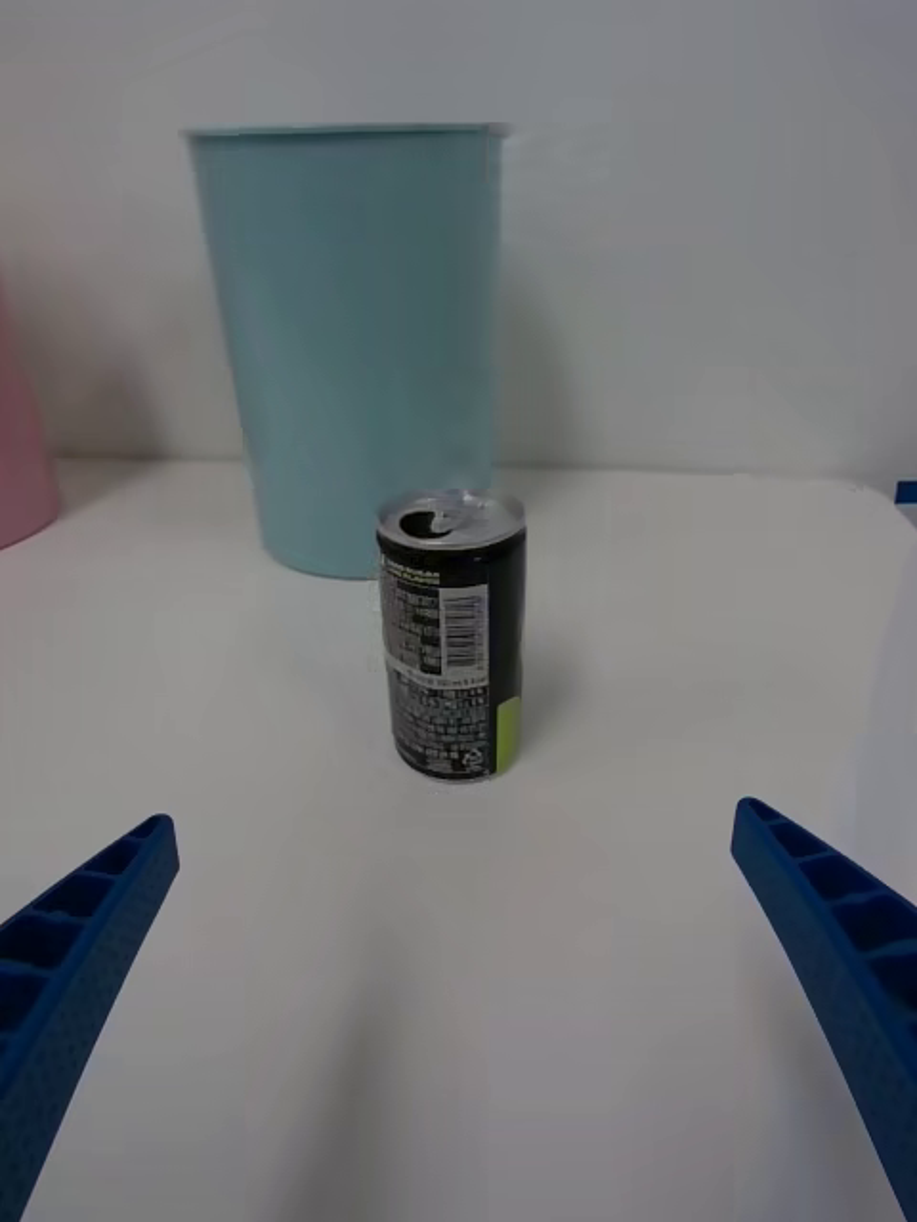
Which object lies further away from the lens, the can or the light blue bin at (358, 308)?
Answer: The light blue bin.
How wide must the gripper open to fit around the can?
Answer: About 4.9 centimetres, judging by the image.
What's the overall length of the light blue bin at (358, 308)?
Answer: Looks like 21.5 centimetres.
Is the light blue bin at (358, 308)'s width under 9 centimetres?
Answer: No
